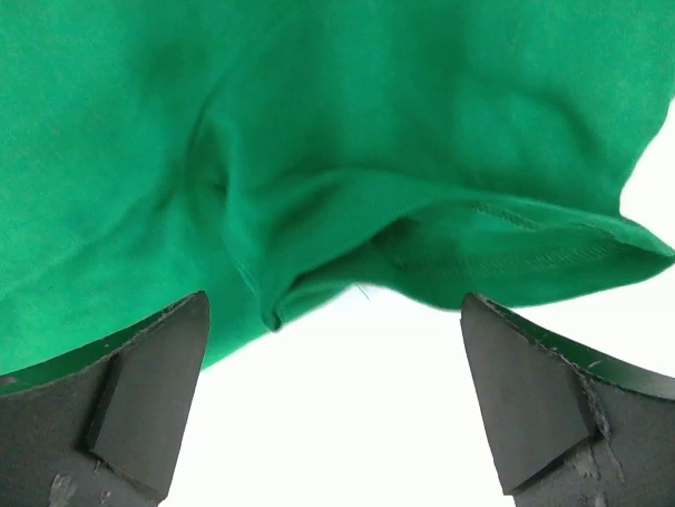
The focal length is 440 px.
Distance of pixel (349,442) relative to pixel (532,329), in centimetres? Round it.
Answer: 14 cm
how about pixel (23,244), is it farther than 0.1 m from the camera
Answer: yes
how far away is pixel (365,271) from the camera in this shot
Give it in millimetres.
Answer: 152 mm
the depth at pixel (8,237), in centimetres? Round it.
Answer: 17 cm
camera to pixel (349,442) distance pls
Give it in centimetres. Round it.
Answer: 22 cm
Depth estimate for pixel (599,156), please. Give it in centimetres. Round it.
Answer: 15 cm
